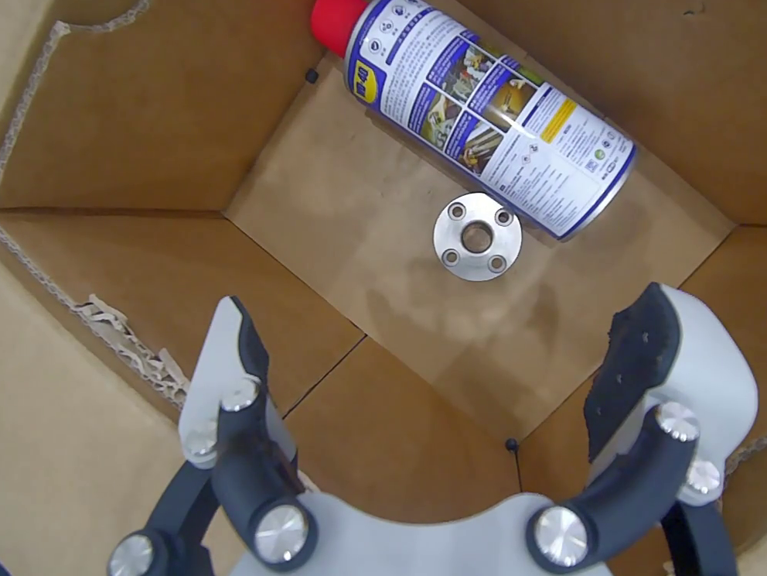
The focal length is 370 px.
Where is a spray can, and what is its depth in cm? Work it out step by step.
Position in the image: (475, 109)
Opposite edges: (431, 150), (494, 55)
Size in the image = sqrt((494 - 431)**2 + (150 - 55)**2) = 114 px
Actual size ~ 5.8 cm
Distance = focal length * actual size / size in the image = 370 * 5.8 / 114 = 18.8 cm
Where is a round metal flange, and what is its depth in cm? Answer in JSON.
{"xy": [475, 238], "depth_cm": 26.1}
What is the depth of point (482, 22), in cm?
23.6
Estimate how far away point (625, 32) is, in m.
0.16
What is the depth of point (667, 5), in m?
0.13
